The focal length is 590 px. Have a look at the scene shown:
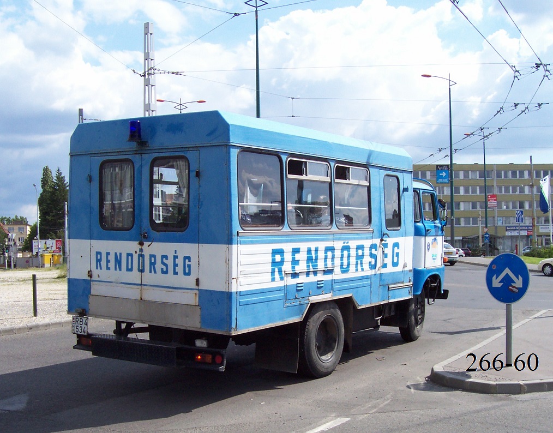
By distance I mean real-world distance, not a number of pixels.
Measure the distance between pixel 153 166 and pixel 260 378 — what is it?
3.09 m

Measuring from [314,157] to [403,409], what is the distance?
317 cm

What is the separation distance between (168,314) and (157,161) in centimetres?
172

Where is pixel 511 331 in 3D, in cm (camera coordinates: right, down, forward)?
(294, 144, 741)

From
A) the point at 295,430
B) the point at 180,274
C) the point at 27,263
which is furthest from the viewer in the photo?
the point at 27,263

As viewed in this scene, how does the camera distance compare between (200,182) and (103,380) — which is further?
(103,380)

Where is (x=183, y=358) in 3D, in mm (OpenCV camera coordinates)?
(-995, 1514, 6324)

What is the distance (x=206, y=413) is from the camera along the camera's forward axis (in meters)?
6.08

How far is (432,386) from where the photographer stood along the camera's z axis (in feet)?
23.5

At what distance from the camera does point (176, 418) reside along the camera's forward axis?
233 inches

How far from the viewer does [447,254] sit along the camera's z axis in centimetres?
3541

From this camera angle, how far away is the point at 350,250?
8.06 m

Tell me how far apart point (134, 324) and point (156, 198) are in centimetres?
192

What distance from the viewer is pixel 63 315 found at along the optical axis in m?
13.3

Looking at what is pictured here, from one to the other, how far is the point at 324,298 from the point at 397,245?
7.76ft

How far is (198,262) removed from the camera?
6301mm

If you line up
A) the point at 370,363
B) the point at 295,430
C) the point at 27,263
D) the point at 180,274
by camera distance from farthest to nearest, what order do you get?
the point at 27,263 → the point at 370,363 → the point at 180,274 → the point at 295,430

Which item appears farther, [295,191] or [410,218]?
[410,218]

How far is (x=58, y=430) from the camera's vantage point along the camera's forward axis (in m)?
5.53

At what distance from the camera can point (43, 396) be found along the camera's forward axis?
22.2ft

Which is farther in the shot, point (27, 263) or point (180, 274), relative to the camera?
point (27, 263)

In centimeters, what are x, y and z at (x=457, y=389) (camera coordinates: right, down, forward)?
(216, 205, 703)

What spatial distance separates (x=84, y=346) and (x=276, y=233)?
2.66 meters
